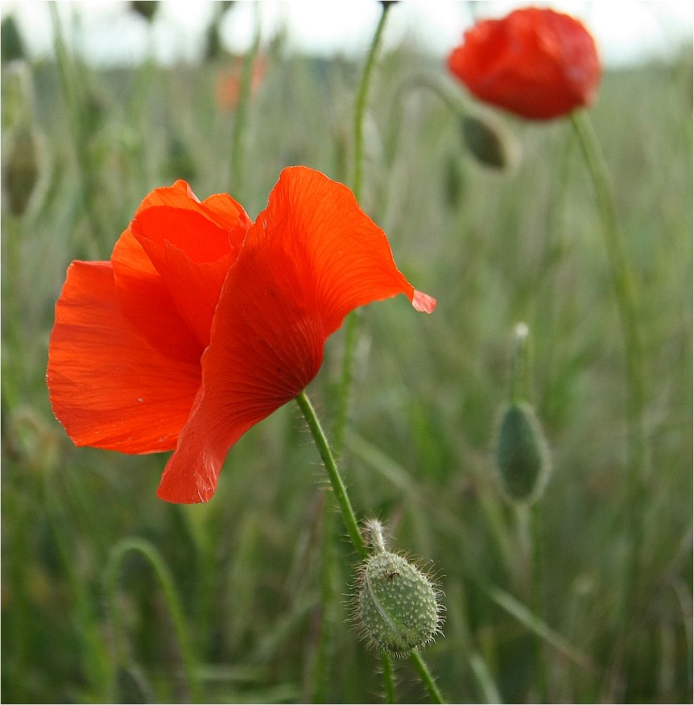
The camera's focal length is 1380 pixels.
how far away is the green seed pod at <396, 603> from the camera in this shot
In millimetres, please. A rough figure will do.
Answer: 235mm
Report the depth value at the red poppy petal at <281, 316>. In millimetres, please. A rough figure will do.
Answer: 250mm
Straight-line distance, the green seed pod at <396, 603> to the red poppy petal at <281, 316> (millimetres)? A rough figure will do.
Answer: 56mm
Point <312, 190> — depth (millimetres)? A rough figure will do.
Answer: 245mm
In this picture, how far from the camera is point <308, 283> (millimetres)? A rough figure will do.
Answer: 258mm
